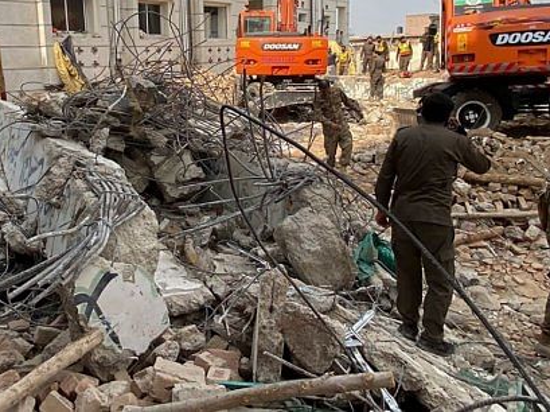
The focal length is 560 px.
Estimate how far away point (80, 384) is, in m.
2.609
